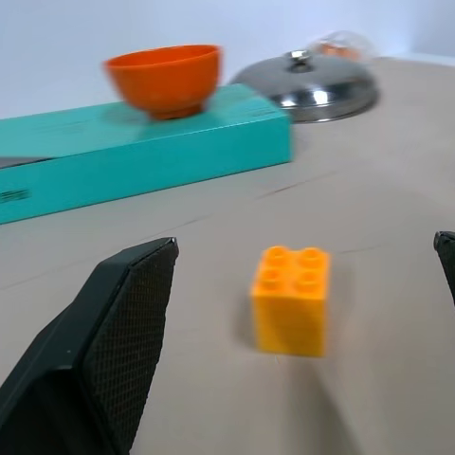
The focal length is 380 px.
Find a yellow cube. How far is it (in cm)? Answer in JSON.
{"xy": [288, 293], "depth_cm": 15.0}
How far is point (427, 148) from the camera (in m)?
0.355
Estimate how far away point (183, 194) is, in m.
0.315
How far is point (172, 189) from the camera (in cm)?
32.4
